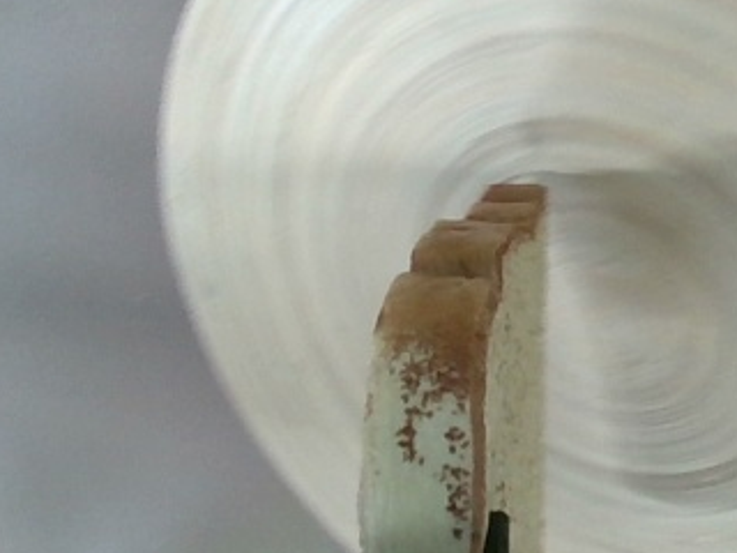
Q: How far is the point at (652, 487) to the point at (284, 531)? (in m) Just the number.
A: 0.246
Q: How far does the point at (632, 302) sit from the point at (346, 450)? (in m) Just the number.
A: 0.137
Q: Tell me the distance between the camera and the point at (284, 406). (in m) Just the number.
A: 0.350
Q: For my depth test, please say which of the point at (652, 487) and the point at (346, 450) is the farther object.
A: point at (346, 450)
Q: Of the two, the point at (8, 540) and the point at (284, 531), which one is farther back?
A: point at (8, 540)
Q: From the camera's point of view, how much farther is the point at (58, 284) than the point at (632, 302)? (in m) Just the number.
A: 0.239
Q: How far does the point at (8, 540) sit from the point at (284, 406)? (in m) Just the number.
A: 0.498
